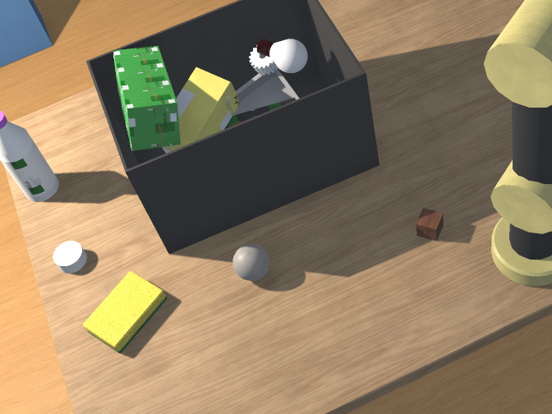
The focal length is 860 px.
Please report the distance between the lens and point [273, 179].

1.37 m

Work out how far the cube located at [430, 224] is from the camera's viewpoint.

1.31 m

What's the distance to point [36, 104] from the camera position?

2.64 m

I'm trying to tell which is farther from the camera, the box located at [146, 98] or the bottle located at [22, 158].

The bottle

What depth does the camera see the cylinder located at [70, 257] at?

1.42 m

Does point [370, 57] fall at a range of less than 3 m from the camera?

Yes

